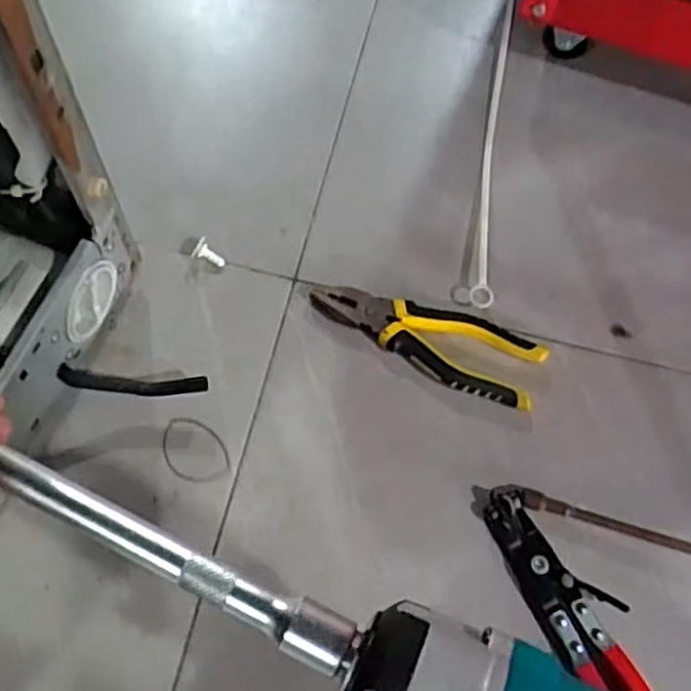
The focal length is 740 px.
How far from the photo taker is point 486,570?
21.06 inches

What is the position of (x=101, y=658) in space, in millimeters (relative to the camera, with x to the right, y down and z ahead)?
(-165, 210, 497)

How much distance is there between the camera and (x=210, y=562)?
0.285 meters

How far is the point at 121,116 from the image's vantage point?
2.121 ft

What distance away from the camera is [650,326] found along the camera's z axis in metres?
0.610

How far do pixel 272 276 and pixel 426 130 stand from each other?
187 mm

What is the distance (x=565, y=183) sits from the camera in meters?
0.638

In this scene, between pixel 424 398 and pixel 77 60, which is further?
pixel 77 60

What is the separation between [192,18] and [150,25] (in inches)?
1.54

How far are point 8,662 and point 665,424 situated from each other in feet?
1.669

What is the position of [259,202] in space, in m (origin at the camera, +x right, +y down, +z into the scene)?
(-0.073, -0.121, 0.626)

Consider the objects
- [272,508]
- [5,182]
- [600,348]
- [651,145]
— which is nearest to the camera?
[5,182]

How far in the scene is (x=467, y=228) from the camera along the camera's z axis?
0.617 m

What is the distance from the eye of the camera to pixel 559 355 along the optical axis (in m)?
0.586

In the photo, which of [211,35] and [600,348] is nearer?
[600,348]

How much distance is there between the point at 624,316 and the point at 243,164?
346 millimetres

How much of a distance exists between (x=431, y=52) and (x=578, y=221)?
0.665 feet

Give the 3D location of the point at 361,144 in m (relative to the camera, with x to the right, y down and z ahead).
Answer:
(0.014, -0.173, 0.637)

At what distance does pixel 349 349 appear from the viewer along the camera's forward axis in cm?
58.1

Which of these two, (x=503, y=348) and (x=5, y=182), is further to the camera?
(x=503, y=348)

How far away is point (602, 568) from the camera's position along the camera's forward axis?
0.525 m

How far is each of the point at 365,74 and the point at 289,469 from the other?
1.175 ft

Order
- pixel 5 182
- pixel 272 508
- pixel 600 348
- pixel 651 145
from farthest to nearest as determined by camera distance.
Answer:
pixel 651 145, pixel 600 348, pixel 272 508, pixel 5 182
